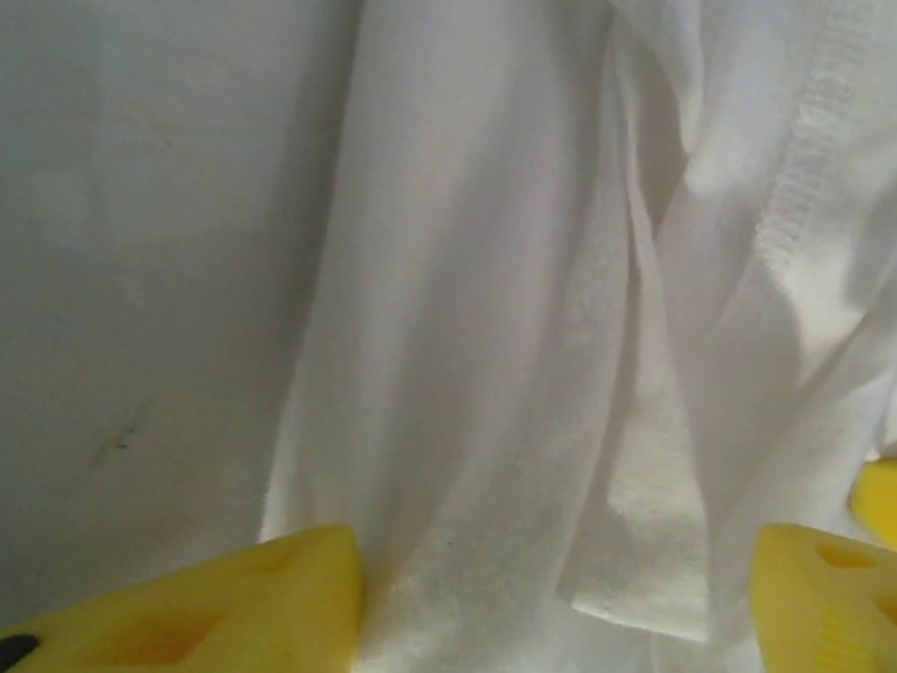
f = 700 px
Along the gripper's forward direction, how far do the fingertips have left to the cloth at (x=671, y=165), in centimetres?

The remaining forward travel before the fingers are even with the cloth at (x=671, y=165) is 3.9 centimetres.

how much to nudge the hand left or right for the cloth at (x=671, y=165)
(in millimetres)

The side offset from the fingertips to the cloth at (x=671, y=165) works out to 18 millimetres right.

